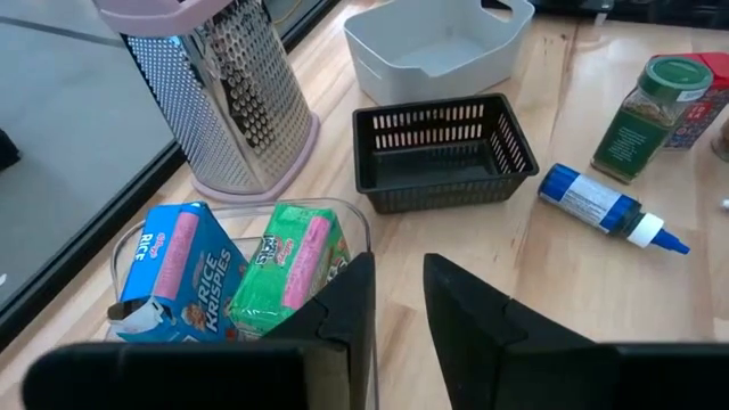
Q: If you packed items into a bag while scanning the picture left to right, would the green packet at column 300, row 260 go in after the green-lidded jar?
A: no
Q: From the wrist camera's view, on which side of the gripper, left or right, could another object sit without sharing the green-lidded jar's side?
A: left
Q: With the camera's leftward direction counted as positive, is the sideways correction the gripper needs to line up with the green packet at column 300, row 260 negative or positive?
A: positive
